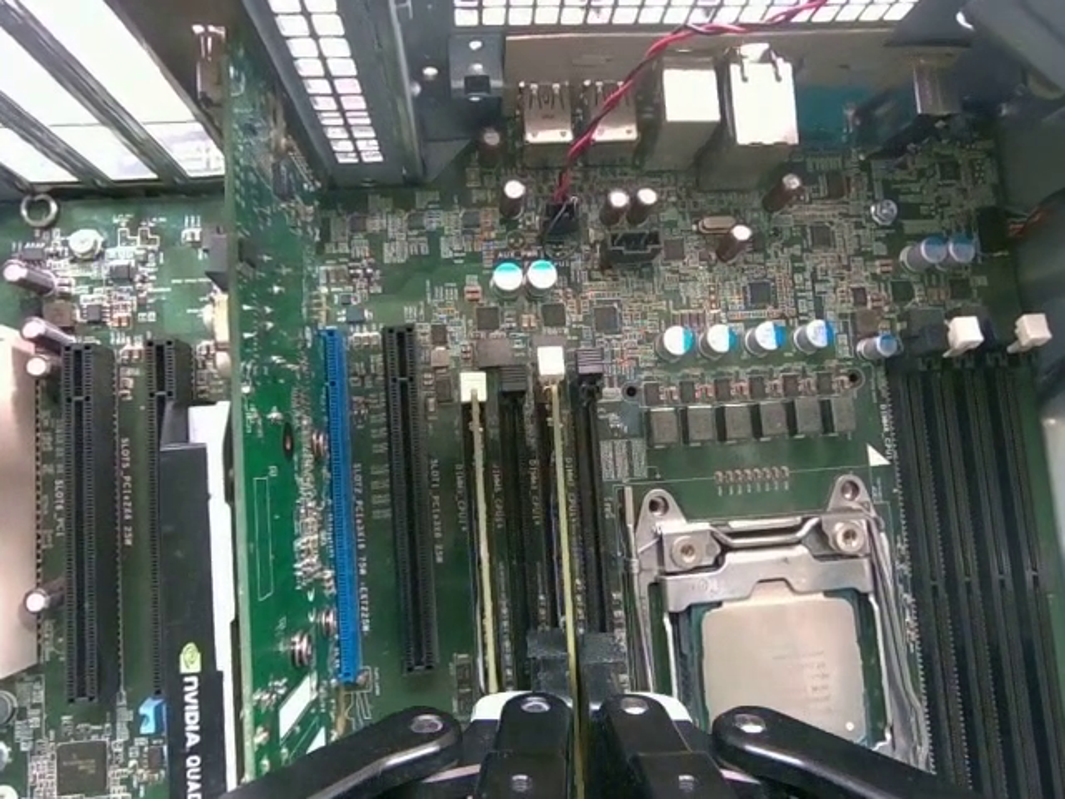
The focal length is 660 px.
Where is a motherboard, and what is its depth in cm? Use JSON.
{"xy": [701, 265], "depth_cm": 19.1}
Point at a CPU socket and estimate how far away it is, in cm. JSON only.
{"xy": [784, 658], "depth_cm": 17.5}
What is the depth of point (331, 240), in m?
0.184
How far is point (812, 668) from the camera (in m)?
0.176
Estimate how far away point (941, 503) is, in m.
0.189
